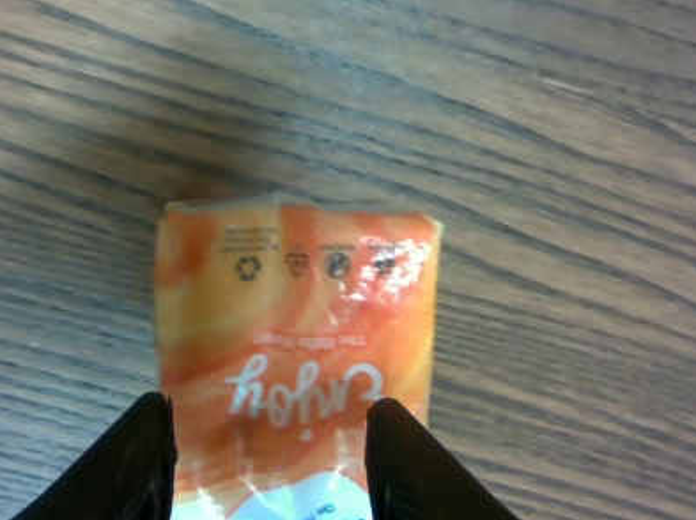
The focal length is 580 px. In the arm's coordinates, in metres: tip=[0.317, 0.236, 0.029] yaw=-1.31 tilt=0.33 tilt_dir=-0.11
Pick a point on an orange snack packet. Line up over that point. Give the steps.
Orange snack packet: at (294, 282)
Where the gripper would land: (270, 404)
Gap right in the picture: about 0.005 m
Gap up in the picture: about 0.022 m
Picture right, in the arm's axes = (cos(yaw), sin(yaw)) = (cos(-1.31), sin(-1.31)) = (0.258, -0.966)
Picture up, in the arm's axes = (-sin(yaw), cos(yaw)) = (0.966, 0.258)
Move = gap right * picture right + gap up * picture up = 0.005 * (0.258, -0.966) + 0.022 * (0.966, 0.258) = (0.023, 0.001) m
Target = tip + move = (0.317, 0.236) + (0.023, 0.001) = (0.340, 0.237) m
Length of the move = sqrt(0.023^2 + 0.001^2) = 0.023 m
Lined up before the move (within 0.02 m)? 0.023 >= 0.02, so no
